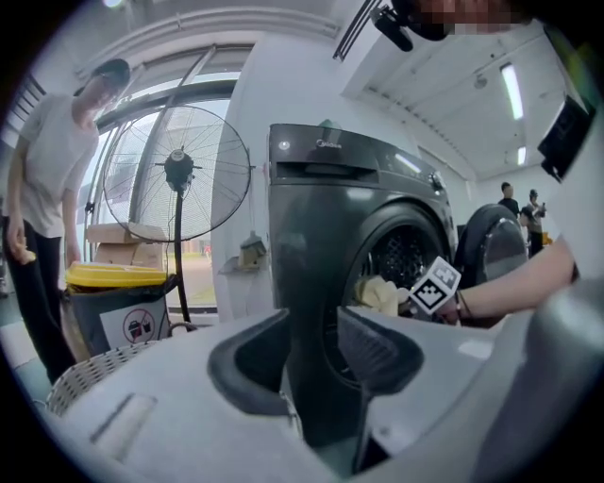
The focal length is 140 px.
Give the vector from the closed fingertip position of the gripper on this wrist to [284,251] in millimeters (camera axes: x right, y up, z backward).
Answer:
(-41, 36, -89)

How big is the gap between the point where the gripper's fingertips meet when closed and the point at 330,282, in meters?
0.110

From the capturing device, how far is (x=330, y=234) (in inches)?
8.59

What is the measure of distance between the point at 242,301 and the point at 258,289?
0.108 meters

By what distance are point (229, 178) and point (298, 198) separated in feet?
3.009

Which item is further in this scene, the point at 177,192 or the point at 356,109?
the point at 356,109

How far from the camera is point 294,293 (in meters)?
0.199

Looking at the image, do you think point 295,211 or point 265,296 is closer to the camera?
point 295,211

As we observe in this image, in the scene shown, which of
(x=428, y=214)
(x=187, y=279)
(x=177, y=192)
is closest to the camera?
(x=428, y=214)

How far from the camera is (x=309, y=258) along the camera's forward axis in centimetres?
20.8

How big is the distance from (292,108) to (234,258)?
139.6 cm

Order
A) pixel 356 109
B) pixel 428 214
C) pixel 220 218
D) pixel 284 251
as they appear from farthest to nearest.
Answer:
pixel 356 109 → pixel 220 218 → pixel 428 214 → pixel 284 251

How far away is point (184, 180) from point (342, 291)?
86.9 cm

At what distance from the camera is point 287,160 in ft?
0.688

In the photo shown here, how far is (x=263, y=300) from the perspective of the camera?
68.7 cm

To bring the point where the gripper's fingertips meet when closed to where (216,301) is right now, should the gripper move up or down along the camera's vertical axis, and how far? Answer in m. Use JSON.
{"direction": "down", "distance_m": 0.349}

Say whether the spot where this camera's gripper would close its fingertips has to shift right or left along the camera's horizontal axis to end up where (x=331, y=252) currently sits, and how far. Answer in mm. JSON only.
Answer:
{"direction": "right", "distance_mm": 29}

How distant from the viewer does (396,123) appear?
153.1 centimetres

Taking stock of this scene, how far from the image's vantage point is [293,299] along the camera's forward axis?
0.650 feet

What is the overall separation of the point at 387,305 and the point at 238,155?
1.186m

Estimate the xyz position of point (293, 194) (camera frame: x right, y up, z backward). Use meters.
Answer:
(-0.020, 0.066, -0.207)

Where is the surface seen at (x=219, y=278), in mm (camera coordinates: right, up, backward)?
(-554, -252, -796)

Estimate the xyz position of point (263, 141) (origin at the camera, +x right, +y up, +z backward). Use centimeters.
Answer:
(-34.2, 75.6, -96.1)

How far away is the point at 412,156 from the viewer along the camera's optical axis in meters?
0.306

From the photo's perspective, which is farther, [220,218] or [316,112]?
[316,112]

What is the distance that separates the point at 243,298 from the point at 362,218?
0.691 m

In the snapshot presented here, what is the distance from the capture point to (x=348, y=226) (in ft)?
0.745
